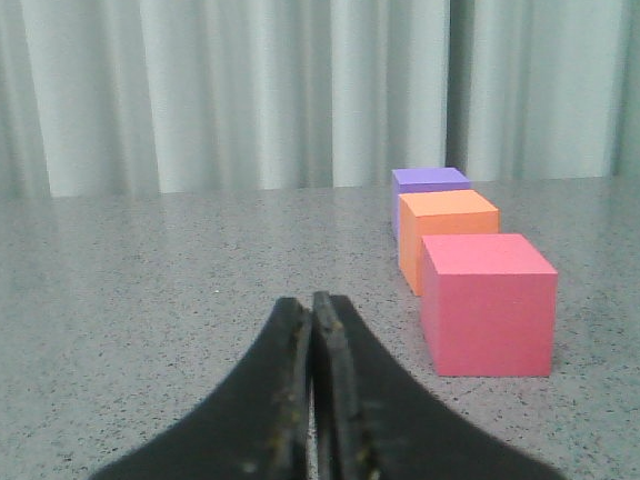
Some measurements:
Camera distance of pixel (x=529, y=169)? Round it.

75 centimetres

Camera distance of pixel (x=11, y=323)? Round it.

38 centimetres

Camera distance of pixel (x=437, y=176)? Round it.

49 centimetres

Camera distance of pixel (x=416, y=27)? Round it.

67 centimetres

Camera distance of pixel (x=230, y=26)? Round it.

67 centimetres

